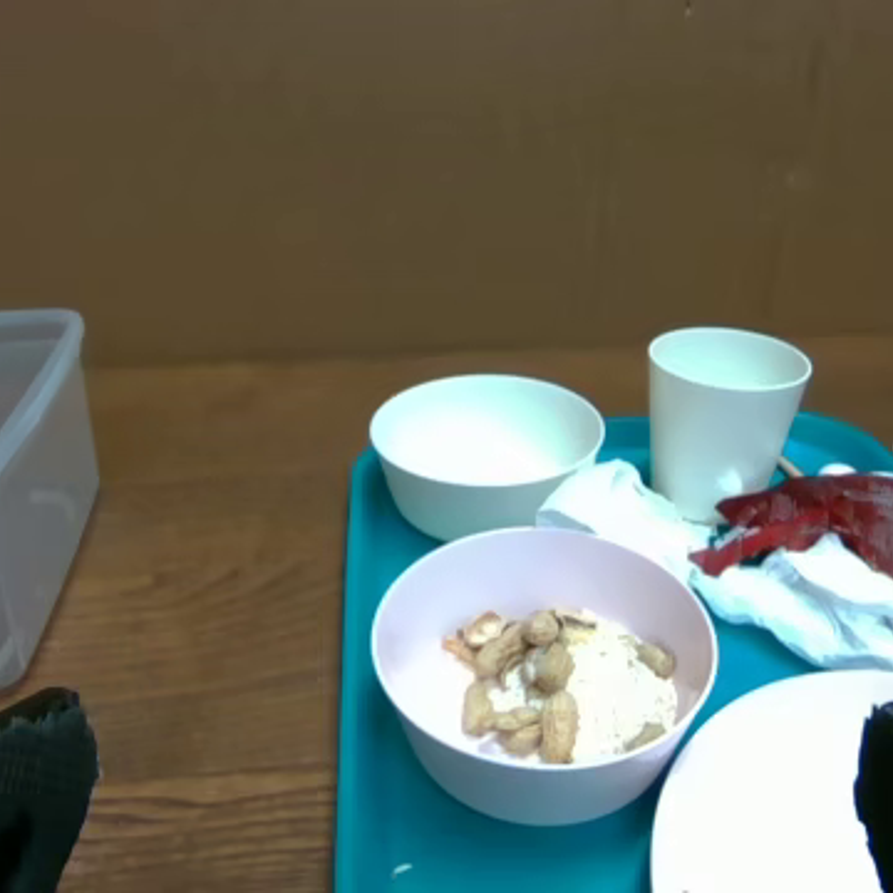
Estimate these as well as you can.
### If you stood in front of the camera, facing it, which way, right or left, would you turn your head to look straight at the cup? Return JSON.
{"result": "left"}

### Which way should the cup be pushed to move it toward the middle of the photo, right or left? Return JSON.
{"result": "left"}

